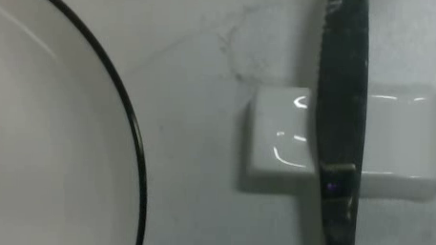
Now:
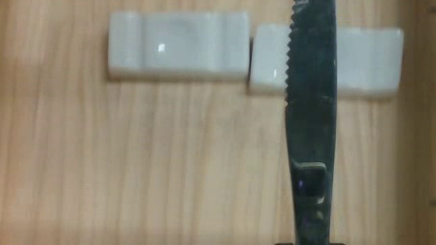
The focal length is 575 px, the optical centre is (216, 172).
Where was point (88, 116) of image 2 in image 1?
out of view
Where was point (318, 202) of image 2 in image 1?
moved
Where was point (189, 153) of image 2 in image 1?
out of view
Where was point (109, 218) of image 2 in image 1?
out of view
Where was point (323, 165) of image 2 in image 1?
moved
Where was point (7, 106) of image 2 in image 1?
out of view
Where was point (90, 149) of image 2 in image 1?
out of view
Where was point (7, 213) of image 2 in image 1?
out of view
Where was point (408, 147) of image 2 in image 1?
out of view
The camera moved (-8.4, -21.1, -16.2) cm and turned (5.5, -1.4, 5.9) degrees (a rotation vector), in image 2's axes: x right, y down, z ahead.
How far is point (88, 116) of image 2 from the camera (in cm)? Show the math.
Same point in image 1: out of view, so can't triangulate
Depth by eye ≈ 44.5 cm
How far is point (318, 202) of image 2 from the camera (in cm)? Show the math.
Same point in image 1: it moved, so can't triangulate
Depth by eye ≈ 17.3 cm
